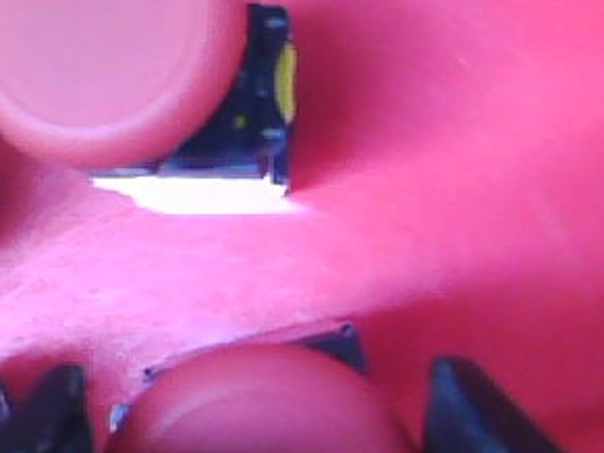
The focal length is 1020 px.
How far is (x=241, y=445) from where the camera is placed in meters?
0.102

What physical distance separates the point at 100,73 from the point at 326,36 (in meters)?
0.086

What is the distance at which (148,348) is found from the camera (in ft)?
0.668

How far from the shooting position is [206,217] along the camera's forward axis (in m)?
0.205

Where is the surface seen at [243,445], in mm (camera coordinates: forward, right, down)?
(102, -6, 21)

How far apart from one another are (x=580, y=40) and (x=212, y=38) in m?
0.100

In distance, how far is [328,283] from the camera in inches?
7.96

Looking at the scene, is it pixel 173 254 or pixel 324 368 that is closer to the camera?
pixel 324 368

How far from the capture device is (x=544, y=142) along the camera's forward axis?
20.2 centimetres

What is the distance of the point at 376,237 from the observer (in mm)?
203

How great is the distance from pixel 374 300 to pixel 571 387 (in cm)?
3.9

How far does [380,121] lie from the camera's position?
0.673ft

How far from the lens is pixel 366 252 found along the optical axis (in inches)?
7.97

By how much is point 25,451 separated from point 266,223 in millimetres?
117

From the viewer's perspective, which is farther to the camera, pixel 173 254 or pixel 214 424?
pixel 173 254

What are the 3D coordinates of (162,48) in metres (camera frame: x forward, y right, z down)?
(0.130, -0.018, -0.023)

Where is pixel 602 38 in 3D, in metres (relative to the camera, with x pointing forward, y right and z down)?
(0.204, 0.059, -0.037)

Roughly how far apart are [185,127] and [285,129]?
35mm

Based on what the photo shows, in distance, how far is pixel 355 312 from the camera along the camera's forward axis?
0.201 meters

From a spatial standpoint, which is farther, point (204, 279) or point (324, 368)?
point (204, 279)
